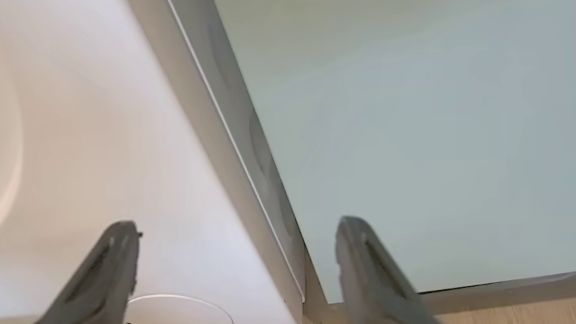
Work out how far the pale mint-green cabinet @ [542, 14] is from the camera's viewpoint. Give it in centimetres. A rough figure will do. 25 cm
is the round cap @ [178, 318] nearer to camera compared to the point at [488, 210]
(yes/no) no
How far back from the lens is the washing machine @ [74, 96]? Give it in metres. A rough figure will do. 0.26 m
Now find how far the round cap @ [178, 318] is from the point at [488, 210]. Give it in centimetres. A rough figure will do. 29 cm
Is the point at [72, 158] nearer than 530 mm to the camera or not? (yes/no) yes
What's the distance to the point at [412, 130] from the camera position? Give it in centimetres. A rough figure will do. 30 cm
